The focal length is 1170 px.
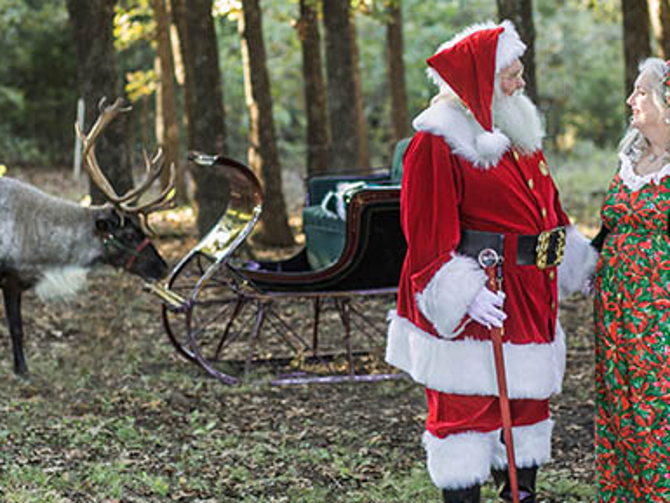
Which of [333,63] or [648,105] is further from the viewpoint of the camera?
[333,63]

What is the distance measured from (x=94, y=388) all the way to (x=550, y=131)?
26194 millimetres

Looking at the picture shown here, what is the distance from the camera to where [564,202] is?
71.4ft

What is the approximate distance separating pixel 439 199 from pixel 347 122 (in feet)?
31.3

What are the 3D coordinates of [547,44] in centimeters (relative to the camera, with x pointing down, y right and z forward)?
(-571, 585, 3231)

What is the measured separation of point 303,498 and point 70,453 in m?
1.49

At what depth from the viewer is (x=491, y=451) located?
4.86 metres

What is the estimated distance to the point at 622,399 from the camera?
4.94 m

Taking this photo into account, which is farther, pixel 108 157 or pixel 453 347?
pixel 108 157

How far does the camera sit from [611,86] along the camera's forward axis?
1272 inches

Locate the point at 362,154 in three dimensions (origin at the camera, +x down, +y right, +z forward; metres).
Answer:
(-1.58, 0.45, 18.96)

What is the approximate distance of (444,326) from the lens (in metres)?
4.68

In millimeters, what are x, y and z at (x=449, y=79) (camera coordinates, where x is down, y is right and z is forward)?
(-700, 467, 4759)

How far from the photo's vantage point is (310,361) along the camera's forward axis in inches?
352

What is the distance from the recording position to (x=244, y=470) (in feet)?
20.7

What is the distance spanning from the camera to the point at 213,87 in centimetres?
1263

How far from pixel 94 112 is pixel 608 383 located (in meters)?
7.20

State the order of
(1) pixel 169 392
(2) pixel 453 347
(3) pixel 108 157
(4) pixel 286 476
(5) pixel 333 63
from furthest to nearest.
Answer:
(5) pixel 333 63
(3) pixel 108 157
(1) pixel 169 392
(4) pixel 286 476
(2) pixel 453 347

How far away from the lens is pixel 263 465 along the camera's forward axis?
6467 millimetres

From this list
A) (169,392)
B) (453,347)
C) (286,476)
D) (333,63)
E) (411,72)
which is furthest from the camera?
(411,72)

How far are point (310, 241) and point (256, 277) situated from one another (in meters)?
1.08

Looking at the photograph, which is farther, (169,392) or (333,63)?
(333,63)

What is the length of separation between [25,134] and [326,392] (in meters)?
19.0
